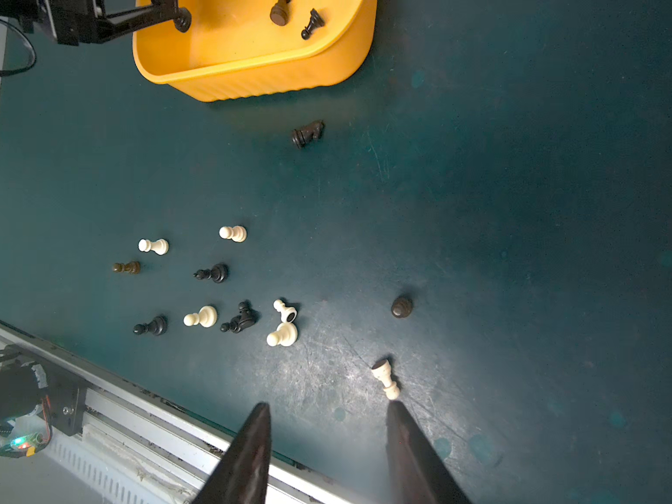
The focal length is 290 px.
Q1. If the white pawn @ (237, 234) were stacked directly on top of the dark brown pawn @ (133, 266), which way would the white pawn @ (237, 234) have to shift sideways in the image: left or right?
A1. left

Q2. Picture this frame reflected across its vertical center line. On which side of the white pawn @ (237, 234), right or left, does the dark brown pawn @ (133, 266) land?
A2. right

